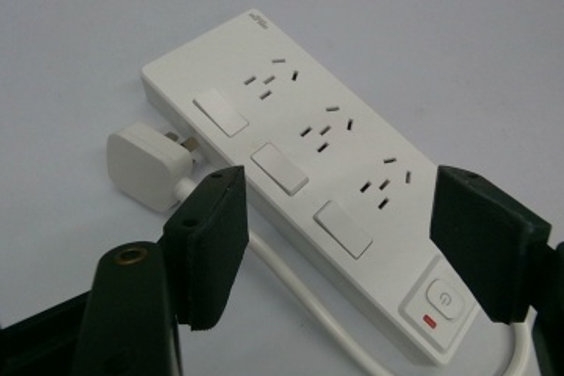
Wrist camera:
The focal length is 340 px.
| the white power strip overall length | 0.208 m. |
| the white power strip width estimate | 0.087 m. |
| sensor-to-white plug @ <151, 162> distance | 0.151 m. |
